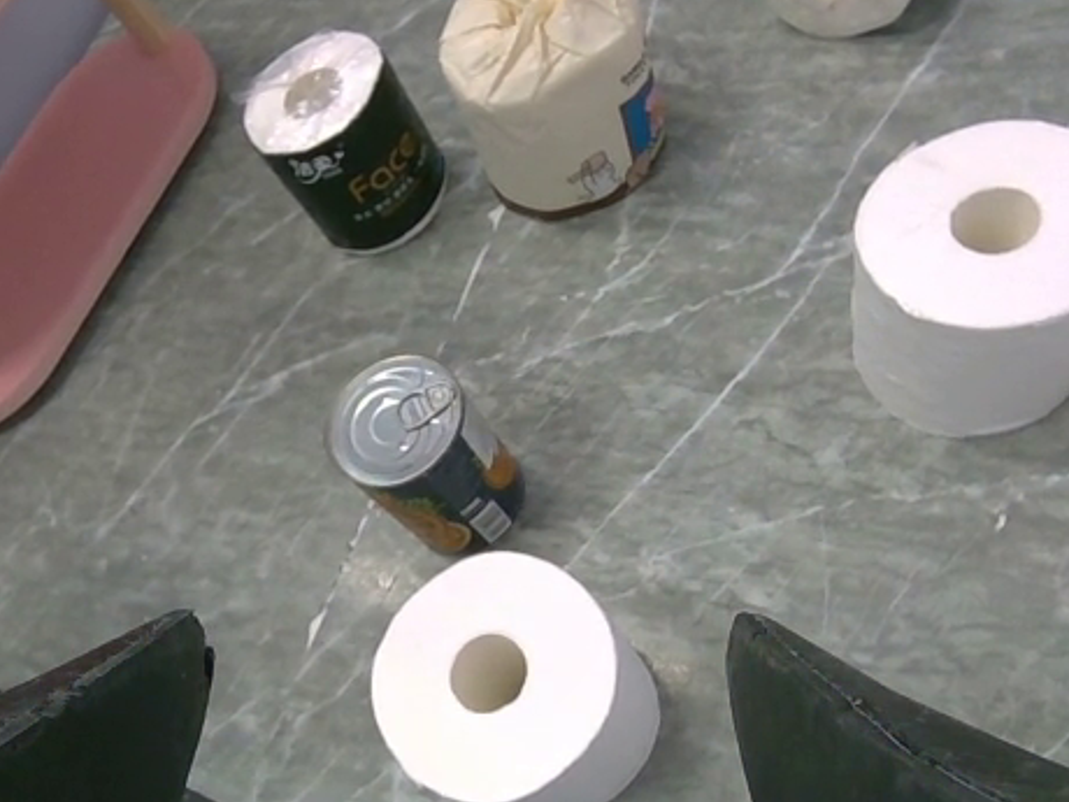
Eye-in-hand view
After spinning the image half a turn, is the white paper towel roll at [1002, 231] on the right-hand side?
No.

If one sentence says the white paper towel roll is not left of centre and another says the white paper towel roll is not right of centre, which sentence is wrong, the second or the first?
The second.

